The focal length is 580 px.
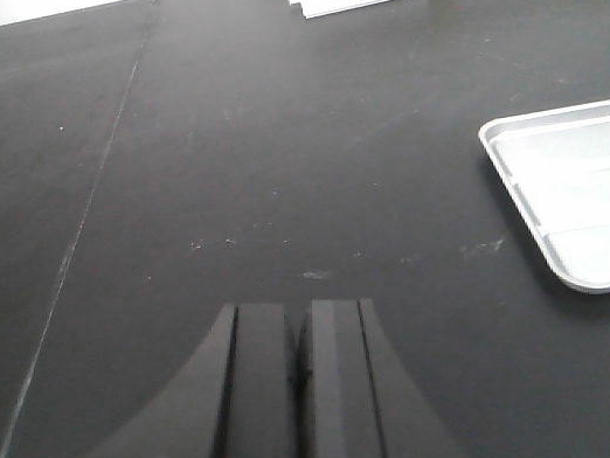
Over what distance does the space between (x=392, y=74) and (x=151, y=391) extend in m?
0.313

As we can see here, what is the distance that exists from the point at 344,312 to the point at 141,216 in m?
0.296

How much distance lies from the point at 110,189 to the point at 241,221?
0.384 ft

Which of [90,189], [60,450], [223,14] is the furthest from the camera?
[223,14]

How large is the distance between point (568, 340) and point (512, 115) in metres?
0.185

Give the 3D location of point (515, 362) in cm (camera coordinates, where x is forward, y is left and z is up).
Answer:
(25.2, -9.0, -5.7)

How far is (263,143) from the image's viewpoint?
42.2 cm

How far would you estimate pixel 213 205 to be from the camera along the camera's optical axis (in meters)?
0.375

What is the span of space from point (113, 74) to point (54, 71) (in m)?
0.085

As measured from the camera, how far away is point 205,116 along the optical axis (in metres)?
0.471

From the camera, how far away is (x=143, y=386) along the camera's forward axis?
0.914 ft

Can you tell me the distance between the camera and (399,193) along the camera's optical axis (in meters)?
0.350

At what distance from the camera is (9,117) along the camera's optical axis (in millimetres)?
539

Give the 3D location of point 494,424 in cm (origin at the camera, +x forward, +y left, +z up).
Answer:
(23.3, -7.4, -7.7)

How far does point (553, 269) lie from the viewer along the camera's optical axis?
274 millimetres

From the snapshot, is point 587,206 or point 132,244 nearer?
point 587,206

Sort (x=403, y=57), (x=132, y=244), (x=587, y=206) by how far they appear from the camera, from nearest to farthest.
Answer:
(x=587, y=206), (x=132, y=244), (x=403, y=57)

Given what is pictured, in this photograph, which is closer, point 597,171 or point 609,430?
point 609,430

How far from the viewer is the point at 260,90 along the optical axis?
19.14 inches

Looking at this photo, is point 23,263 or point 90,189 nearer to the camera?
point 23,263

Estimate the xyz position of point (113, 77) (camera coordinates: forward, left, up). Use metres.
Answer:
(0.570, 0.192, 0.152)

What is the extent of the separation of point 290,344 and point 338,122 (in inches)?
13.31

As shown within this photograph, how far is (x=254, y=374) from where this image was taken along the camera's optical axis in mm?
94
